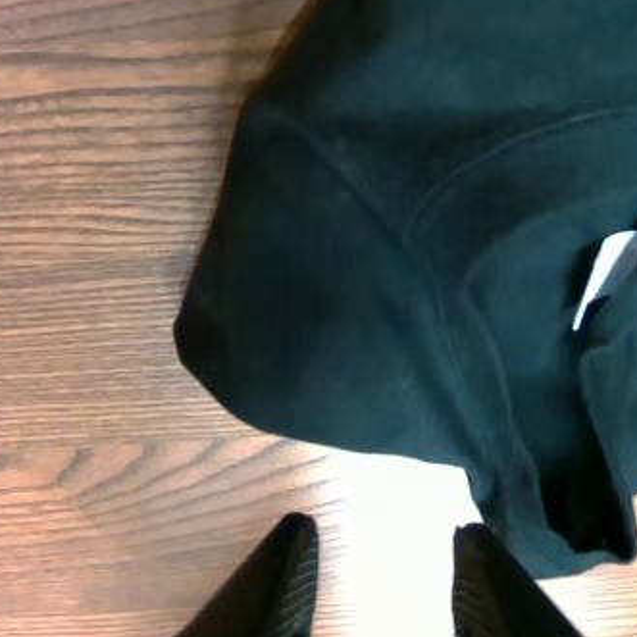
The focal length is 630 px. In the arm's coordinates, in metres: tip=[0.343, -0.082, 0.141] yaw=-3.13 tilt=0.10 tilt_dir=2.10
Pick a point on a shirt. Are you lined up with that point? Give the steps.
Shirt: pixel (541, 228)
Spot straight below the gripper: (367, 216)
Offset right in the picture ≈ 0.058 m
Offset up in the picture ≈ -0.002 m
Picture right, in the arm's axes = (cos(yaw), sin(yaw)) = (cos(-3.13), sin(-3.13)) = (-1.000, -0.012)
Picture up, in the arm's axes = (-sin(yaw), cos(yaw)) = (0.012, -1.000)
Move = offset right × picture right + offset up × picture up = 0.058 × (-1.000, -0.012) + (-0.002) × (0.012, -1.000) = (-0.058, 0.001) m
New position = tip + move = (0.343, -0.082) + (-0.058, 0.001) = (0.285, -0.081) m
Distance to move = √((-0.058)² + 0.001²) = 0.058 m
Lined up (within 0.02 m)? 0.058 ≥ 0.02, so no
